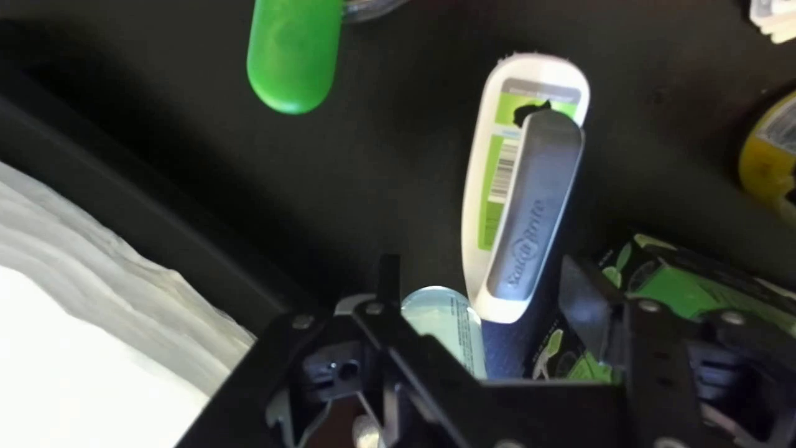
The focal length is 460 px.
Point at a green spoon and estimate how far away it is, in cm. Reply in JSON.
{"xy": [292, 56], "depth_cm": 11.3}
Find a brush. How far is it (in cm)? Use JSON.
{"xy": [535, 205], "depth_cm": 14.8}
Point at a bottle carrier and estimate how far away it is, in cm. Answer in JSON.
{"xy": [684, 292], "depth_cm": 17.4}
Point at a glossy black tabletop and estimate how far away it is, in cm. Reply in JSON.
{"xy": [385, 181], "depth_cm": 22.0}
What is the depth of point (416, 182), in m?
0.220
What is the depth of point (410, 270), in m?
0.243
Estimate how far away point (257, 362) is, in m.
0.101
